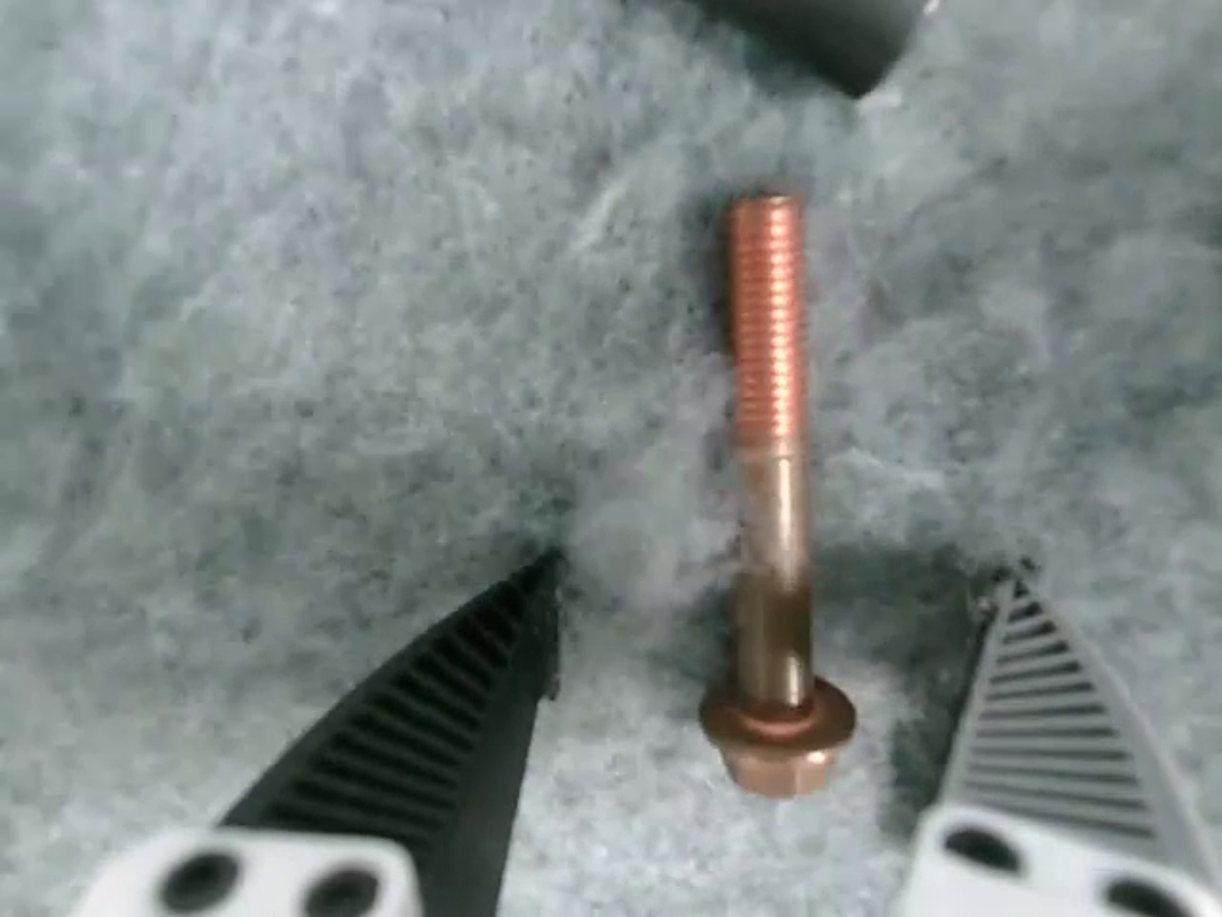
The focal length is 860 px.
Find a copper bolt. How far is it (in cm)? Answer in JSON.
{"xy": [768, 501], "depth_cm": 10.3}
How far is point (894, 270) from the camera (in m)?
0.100
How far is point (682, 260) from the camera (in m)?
0.100
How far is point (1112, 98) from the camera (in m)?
0.093
